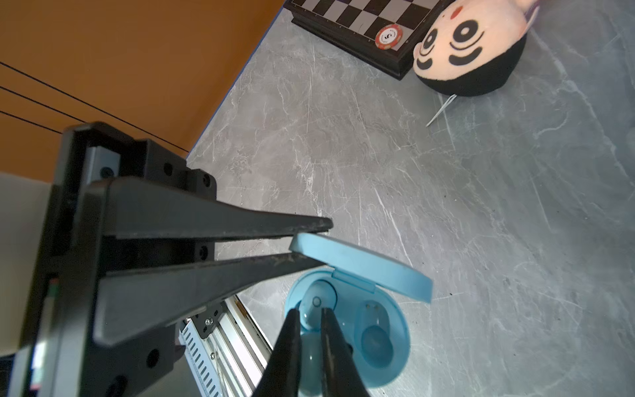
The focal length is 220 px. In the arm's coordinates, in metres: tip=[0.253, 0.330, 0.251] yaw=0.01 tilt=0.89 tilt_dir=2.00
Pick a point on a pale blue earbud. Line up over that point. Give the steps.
Pale blue earbud: at (316, 297)
Spot straight below the gripper: (315, 315)
Gap right in the picture: about 0.001 m
Gap up in the picture: about 0.007 m
Picture right, in the arm's axes = (cos(yaw), sin(yaw)) = (cos(0.01), sin(0.01)) = (1.000, 0.010)
Picture up, in the arm's axes = (-sin(yaw), cos(yaw)) = (-0.010, 1.000)
Move = gap right * picture right + gap up * picture up = 0.001 * (1.000, 0.010) + 0.007 * (-0.010, 1.000) = (0.001, 0.007) m
Target = tip + move = (0.253, 0.330) + (0.001, 0.007) = (0.254, 0.337) m
Length of the move = sqrt(0.001^2 + 0.007^2) = 0.007 m
Lined up to begin with (within 0.02 m)? 0.007 < 0.02, so yes
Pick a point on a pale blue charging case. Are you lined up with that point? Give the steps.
Pale blue charging case: at (377, 365)
Spot straight below the gripper: (315, 315)
Gap right in the picture: about 0.024 m
Gap up in the picture: about -0.018 m
Picture right, in the arm's axes = (cos(yaw), sin(yaw)) = (cos(0.01), sin(0.01)) = (1.000, 0.010)
Picture up, in the arm's axes = (-sin(yaw), cos(yaw)) = (-0.010, 1.000)
Move = gap right * picture right + gap up * picture up = 0.024 * (1.000, 0.010) + (-0.018) * (-0.010, 1.000) = (0.024, -0.018) m
Target = tip + move = (0.253, 0.330) + (0.024, -0.018) = (0.277, 0.312) m
Length of the move = sqrt(0.024^2 + (-0.018)^2) = 0.030 m
Lined up (within 0.02 m)? 0.030 >= 0.02, so no
